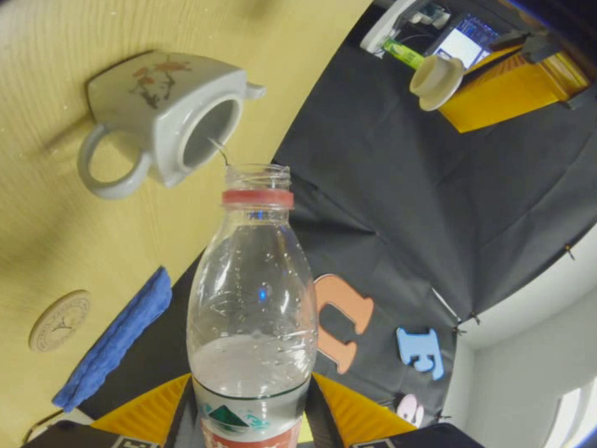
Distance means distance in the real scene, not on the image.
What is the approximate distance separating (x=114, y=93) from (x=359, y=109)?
3.316 feet

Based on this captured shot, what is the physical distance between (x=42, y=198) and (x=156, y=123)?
10.9 cm

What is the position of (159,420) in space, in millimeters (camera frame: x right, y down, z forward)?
(-52, 88, 70)

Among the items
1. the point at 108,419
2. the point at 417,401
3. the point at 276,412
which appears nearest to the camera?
the point at 108,419

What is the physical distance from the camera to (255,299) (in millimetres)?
99

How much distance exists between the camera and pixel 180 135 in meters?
0.11

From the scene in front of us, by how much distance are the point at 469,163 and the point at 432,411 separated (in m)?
1.34

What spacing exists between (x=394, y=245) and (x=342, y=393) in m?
1.19

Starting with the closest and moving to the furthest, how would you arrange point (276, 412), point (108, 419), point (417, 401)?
point (108, 419), point (276, 412), point (417, 401)

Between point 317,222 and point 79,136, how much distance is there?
37.89 inches

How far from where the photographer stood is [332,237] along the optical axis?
41.63 inches

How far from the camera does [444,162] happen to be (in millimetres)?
1059

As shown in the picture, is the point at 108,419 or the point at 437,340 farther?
the point at 437,340

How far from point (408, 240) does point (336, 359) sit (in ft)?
2.24

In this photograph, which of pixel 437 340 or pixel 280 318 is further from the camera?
pixel 437 340

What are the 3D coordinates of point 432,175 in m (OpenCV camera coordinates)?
(0.562, -0.244, 1.029)

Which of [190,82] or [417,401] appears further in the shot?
[417,401]

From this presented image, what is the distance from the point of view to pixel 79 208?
0.536 ft

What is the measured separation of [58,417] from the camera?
229 millimetres

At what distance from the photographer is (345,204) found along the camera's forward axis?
1.15m

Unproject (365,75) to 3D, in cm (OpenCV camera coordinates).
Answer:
(31.6, -73.3, 99.4)

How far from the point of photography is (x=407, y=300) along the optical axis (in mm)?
1133

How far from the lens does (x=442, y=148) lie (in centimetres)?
106.8
